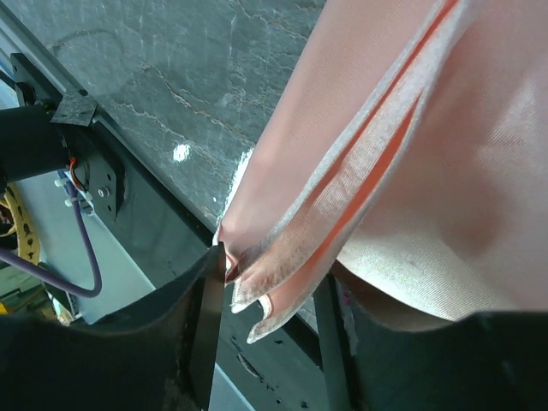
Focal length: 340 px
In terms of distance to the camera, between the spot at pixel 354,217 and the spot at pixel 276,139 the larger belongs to the spot at pixel 276,139.
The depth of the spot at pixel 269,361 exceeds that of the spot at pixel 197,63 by 0.06 meters.
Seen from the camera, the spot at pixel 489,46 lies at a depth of 0.09 meters.
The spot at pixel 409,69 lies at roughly 0.10 meters from the camera.
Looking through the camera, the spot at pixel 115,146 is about 0.28 meters away.
